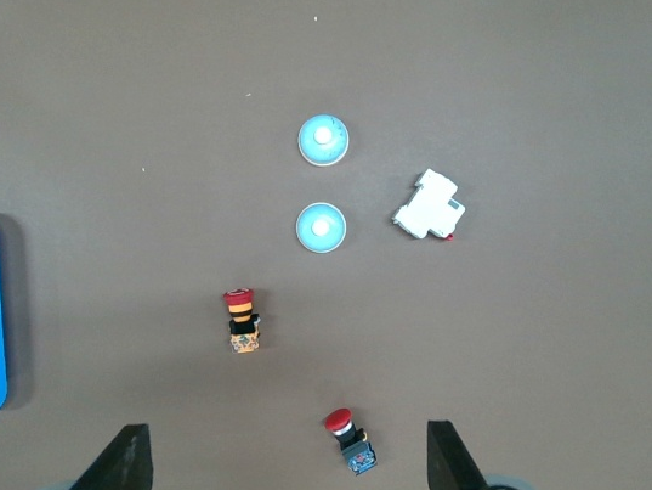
Tell me the distance between the camera and pixel (638, 234). (in m) Round it.
=> 0.61 metres
Estimate the camera's range to pixel (193, 259). (in m) Round it.
=> 0.61 metres
what's the real distance pixel (17, 1) to pixel (193, 259)
(in m) Round it.
=> 0.40 metres
depth of pixel (499, 134)
(in m) Round it.
=> 0.60 metres
